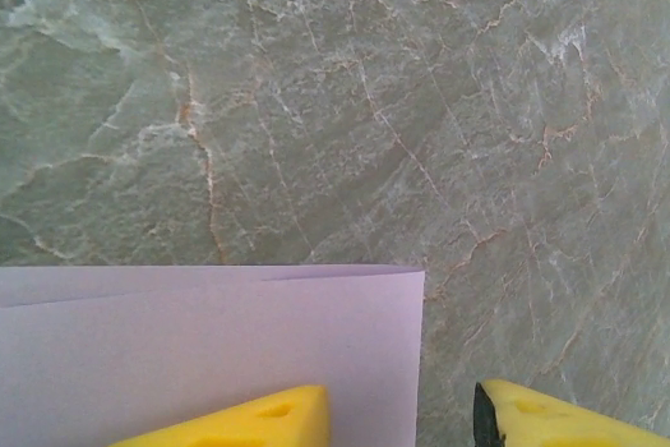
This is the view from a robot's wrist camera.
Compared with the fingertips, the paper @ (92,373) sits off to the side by 4.3 cm left.
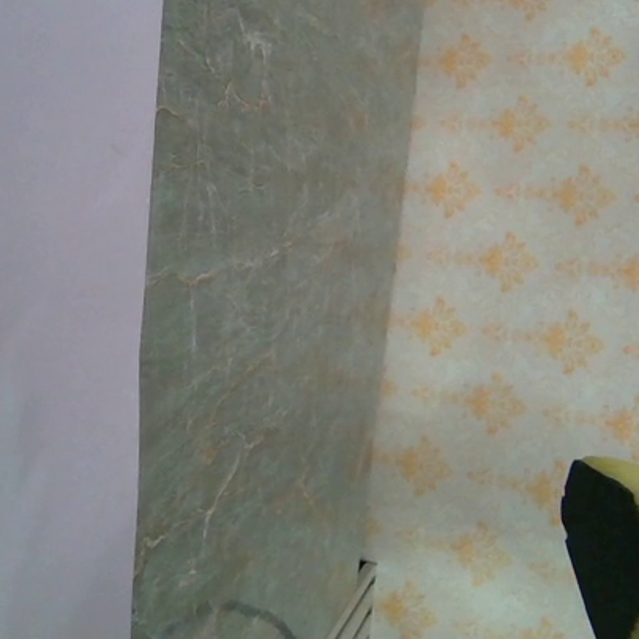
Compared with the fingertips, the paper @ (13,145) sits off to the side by 4.9 cm left.
